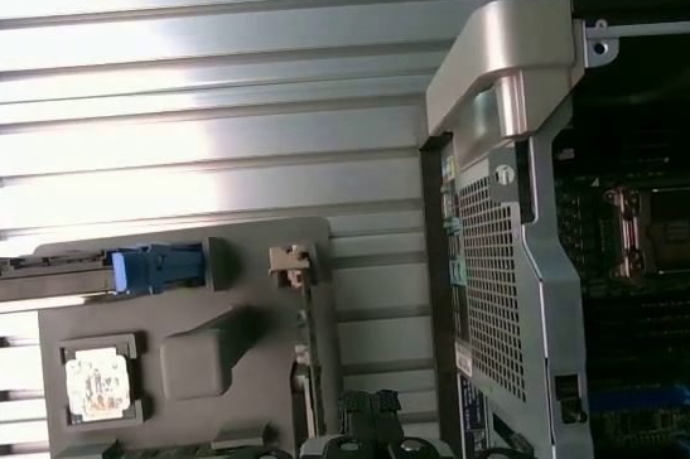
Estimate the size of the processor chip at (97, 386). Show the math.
True span ~ 4.8 cm
Edge pixels: (94, 350), (101, 419)
Span in the image = sqrt((101 - 94)**2 + (419 - 350)**2) = 69 px
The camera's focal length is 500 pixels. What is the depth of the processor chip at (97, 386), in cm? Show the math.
Depth = focal length * true span / span in the image = 500 * 4.8 / 69 = 34.8 cm
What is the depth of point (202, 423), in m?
0.36
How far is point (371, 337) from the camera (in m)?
0.37
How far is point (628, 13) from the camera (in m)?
0.21
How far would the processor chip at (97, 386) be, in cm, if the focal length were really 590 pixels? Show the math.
Depth = focal length * true span / span in the image = 590 * 4.8 / 69 = 41.0 cm
